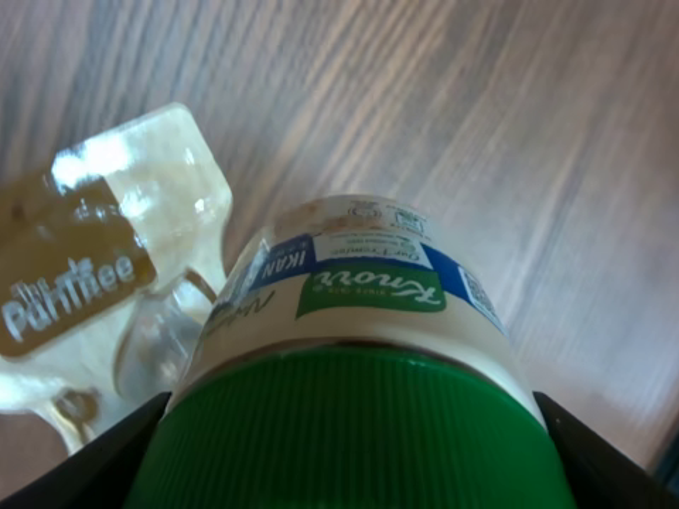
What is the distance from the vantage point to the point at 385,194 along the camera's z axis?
26.1 cm

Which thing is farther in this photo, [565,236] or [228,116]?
[565,236]

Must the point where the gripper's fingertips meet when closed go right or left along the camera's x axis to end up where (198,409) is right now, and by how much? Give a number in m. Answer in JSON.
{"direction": "left", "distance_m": 0.017}

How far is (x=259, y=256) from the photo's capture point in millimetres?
96

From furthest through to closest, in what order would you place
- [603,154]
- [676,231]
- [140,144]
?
[676,231], [603,154], [140,144]

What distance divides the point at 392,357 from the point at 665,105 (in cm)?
32.4

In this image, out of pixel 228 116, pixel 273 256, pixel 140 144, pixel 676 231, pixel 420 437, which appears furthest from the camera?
pixel 676 231

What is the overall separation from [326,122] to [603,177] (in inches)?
7.23

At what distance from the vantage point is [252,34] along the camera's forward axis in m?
0.226

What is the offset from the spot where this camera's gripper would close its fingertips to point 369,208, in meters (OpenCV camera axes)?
(0.010, -0.044, 0.009)

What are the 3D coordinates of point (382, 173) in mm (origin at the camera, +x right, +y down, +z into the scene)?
(24, -45, 258)

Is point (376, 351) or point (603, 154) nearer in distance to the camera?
point (376, 351)

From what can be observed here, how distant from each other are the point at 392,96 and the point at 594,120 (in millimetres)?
133

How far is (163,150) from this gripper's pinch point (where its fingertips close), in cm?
14.9

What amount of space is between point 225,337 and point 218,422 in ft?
0.057

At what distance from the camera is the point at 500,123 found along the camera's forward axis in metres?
0.270

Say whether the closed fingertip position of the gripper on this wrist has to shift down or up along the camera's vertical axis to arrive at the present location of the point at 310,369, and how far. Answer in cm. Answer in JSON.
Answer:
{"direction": "up", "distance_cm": 1.8}

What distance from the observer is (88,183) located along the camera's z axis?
191 mm

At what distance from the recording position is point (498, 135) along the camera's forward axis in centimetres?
27.1

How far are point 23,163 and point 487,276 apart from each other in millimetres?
260

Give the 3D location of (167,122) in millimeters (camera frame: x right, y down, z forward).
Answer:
(-74, -57, 195)

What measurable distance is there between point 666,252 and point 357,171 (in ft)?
0.757

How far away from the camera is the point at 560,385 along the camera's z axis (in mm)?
322

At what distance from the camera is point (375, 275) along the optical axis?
0.264ft

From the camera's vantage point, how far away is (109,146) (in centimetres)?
19.1

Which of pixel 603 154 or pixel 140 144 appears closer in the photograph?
pixel 140 144

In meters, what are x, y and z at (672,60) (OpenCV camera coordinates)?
(0.208, -0.121, 0.289)
